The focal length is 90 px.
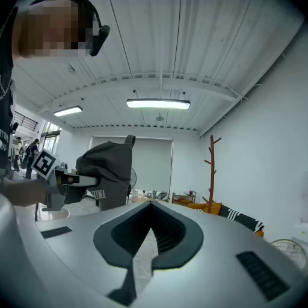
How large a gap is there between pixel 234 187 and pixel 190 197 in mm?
1458

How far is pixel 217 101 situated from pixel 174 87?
112.2cm

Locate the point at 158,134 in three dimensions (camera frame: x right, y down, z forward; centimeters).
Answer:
(18.5, -71.1, 325.8)

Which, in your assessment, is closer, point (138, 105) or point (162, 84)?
point (162, 84)

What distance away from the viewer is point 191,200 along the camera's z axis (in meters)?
2.563

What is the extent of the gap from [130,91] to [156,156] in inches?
85.33

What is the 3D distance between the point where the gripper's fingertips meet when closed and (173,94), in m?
2.108

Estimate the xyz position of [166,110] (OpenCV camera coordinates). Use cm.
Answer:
(33.8, -114.5, 224.4)

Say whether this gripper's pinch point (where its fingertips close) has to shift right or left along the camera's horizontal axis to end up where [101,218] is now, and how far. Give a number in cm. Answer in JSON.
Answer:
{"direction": "left", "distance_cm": 4.4}

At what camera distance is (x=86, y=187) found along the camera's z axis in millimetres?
220

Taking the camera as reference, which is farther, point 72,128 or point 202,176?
point 72,128

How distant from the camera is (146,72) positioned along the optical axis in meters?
1.231

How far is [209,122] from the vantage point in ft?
7.736

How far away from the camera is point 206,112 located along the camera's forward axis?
2068 mm

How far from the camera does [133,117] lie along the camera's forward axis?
2677 millimetres

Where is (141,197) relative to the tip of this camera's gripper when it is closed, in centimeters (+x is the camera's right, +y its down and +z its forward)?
(-40.8, 139.3, 276.5)

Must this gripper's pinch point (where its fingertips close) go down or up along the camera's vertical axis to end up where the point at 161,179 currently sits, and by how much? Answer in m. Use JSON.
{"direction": "down", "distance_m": 0.851}

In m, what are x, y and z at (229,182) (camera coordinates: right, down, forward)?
(1.614, 0.606, 1.568)

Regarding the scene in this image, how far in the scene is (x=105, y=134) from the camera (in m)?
3.331

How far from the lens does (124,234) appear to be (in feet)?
0.219

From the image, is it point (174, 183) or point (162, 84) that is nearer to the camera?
point (162, 84)

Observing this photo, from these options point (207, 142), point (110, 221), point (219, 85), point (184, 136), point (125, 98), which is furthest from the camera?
point (184, 136)

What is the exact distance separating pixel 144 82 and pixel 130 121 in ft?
5.606

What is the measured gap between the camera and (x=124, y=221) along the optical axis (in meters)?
0.069

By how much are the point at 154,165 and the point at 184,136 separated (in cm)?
152.0

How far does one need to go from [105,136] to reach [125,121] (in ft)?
3.603

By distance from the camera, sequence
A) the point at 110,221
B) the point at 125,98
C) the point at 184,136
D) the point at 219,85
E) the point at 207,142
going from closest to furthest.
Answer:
the point at 110,221, the point at 219,85, the point at 125,98, the point at 207,142, the point at 184,136
